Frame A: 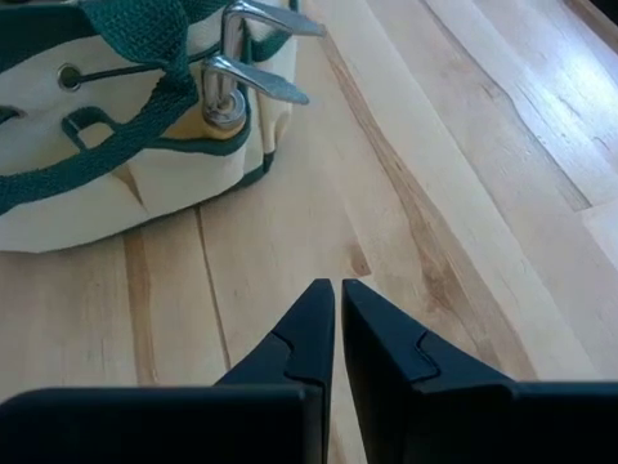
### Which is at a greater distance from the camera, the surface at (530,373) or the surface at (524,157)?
the surface at (524,157)

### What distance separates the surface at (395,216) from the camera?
0.253 m

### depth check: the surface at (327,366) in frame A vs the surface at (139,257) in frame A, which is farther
the surface at (139,257) in frame A

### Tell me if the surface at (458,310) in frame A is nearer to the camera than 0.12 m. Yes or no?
no

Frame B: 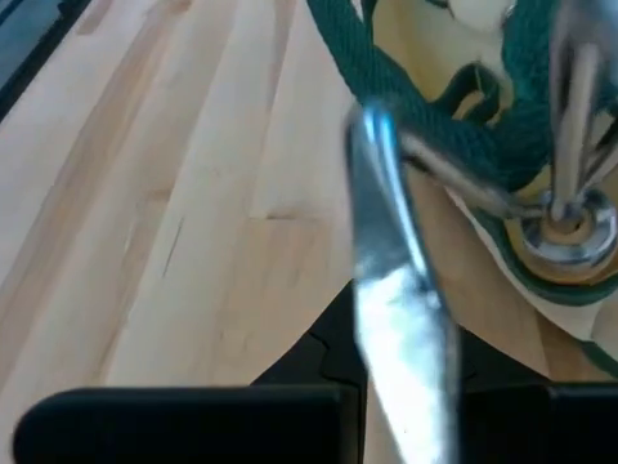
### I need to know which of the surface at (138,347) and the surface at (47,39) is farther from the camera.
the surface at (47,39)

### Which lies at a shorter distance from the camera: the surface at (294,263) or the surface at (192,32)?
the surface at (294,263)

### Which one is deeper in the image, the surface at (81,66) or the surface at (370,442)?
the surface at (81,66)

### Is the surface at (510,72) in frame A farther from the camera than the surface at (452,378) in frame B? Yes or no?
yes

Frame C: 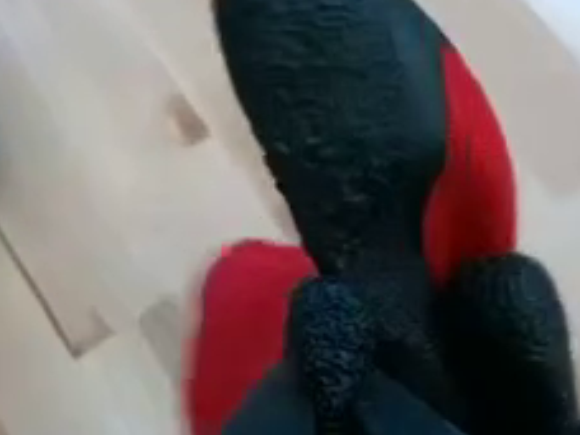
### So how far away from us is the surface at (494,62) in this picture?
0.322 m

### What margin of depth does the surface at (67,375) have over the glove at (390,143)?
0.158 m

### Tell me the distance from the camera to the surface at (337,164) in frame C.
0.125 m

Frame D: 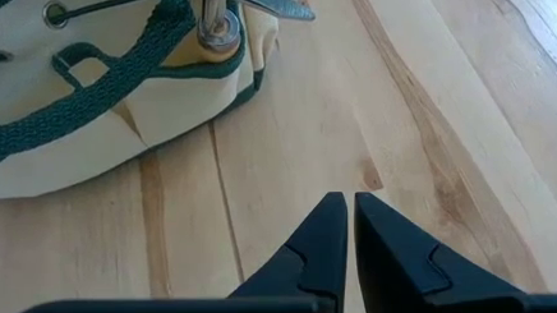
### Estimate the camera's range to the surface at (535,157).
0.229 m

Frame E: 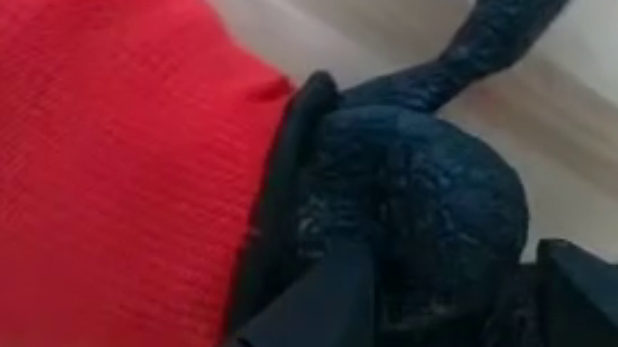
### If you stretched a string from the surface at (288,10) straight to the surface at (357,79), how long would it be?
0.018 m

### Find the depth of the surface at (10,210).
0.115 m

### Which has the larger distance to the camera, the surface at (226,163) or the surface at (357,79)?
the surface at (357,79)

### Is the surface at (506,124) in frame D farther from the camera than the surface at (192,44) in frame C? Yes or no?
no

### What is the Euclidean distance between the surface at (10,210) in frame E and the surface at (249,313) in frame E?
0.038 m

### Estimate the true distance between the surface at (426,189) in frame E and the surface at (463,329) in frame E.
0.024 m

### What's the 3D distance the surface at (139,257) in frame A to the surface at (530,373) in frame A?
0.215 m

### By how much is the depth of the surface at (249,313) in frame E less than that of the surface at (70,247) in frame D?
0.120 m

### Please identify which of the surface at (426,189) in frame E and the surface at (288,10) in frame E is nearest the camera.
the surface at (426,189) in frame E

